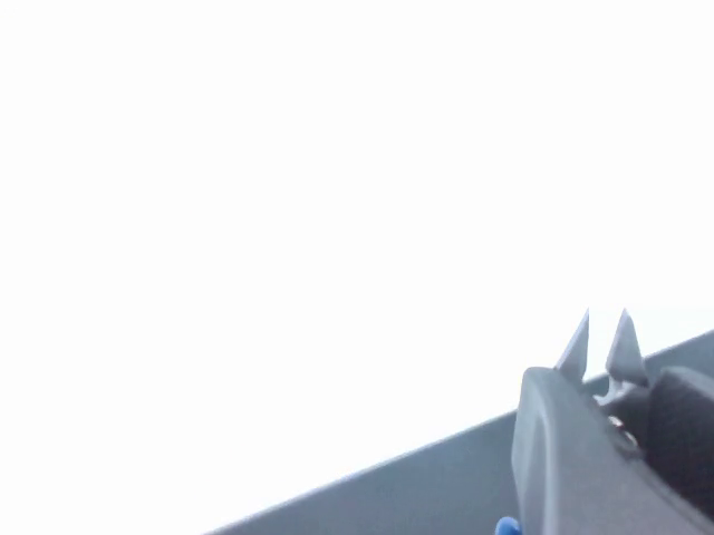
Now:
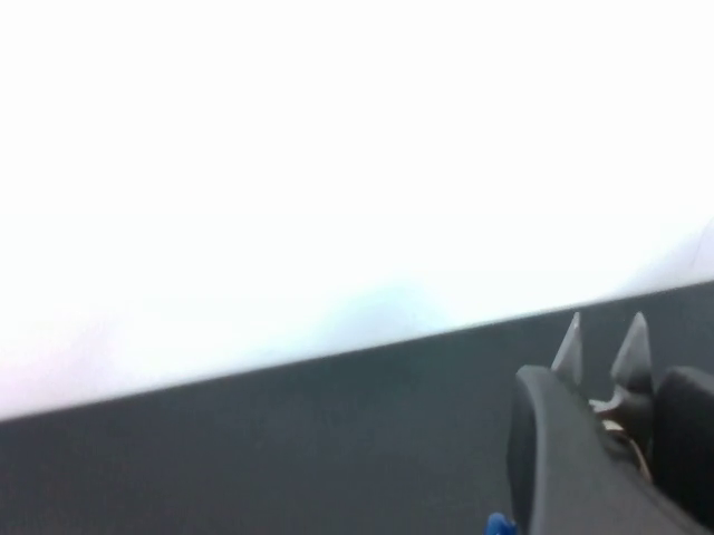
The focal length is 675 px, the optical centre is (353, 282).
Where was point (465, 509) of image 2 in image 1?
out of view
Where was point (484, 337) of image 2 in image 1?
[475, 436]
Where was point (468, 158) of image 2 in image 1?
[426, 306]
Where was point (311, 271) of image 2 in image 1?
[325, 412]
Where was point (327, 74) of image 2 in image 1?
[308, 279]
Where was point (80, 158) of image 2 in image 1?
[145, 373]
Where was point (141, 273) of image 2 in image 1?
[196, 442]
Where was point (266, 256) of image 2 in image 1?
[288, 409]
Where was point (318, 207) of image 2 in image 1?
[321, 365]
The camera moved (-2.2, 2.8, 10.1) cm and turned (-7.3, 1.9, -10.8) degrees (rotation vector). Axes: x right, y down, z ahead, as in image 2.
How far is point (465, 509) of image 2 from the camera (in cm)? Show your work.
In image 1: out of view, so can't triangulate
Depth ≈ 31.0 cm
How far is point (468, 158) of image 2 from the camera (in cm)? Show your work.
In image 1: (426, 306)
Lens distortion: small
With the camera's turn undone = (426, 306) rotated by (7.3, -1.9, 10.8) degrees = (406, 232)
Disparity in y = 232 - 158 = 74 px
Pixels from centre = 232 - 282 = -50 px
Depth = (focal length * move down - pixels from centre * move ahead) / disparity = (675 * 2.8 - (-50) * 10.1) / 74 = (1890 - (-505)) / 74 = 2395 / 74 = 32.4 cm
